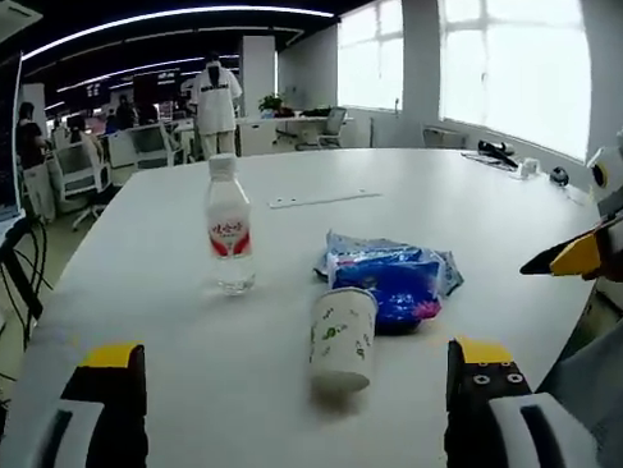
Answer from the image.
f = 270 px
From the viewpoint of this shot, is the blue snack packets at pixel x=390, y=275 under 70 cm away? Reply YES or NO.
YES
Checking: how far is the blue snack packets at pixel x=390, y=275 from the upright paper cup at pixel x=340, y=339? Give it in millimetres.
127 mm
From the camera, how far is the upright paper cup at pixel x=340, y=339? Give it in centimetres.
21.0 cm
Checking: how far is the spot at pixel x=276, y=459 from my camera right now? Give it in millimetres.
158 mm
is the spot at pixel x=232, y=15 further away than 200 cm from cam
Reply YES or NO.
YES
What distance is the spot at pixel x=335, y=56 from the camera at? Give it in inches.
171.9 in
